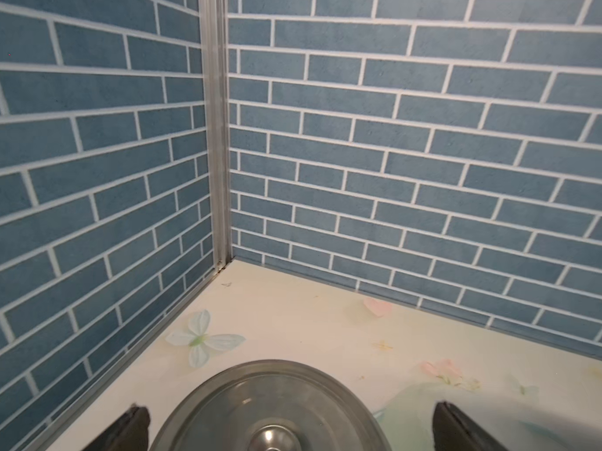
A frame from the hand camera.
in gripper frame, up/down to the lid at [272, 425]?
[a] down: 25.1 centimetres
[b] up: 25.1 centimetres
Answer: a
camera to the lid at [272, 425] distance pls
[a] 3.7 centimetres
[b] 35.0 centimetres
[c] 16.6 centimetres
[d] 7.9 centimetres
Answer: b
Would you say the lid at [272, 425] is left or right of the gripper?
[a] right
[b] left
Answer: b
